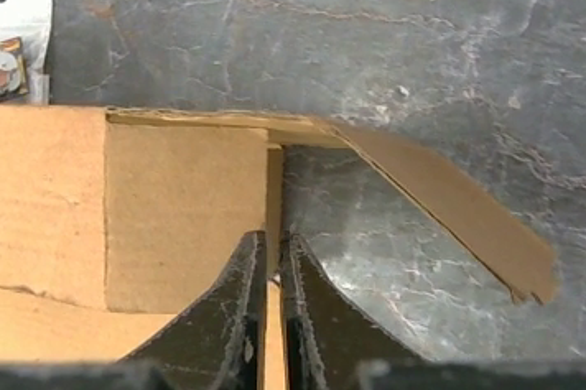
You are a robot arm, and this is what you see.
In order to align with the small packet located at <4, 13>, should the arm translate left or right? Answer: left
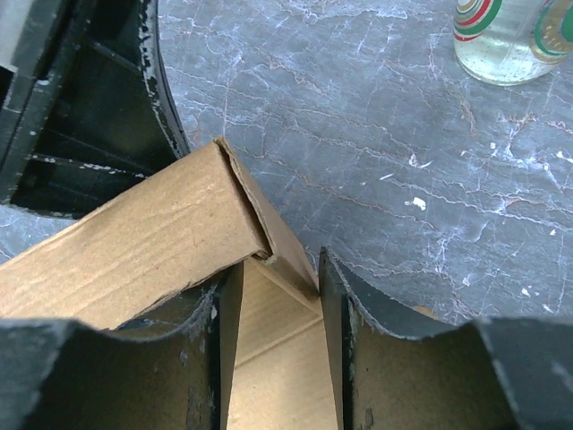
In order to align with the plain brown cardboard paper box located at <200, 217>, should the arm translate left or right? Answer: left
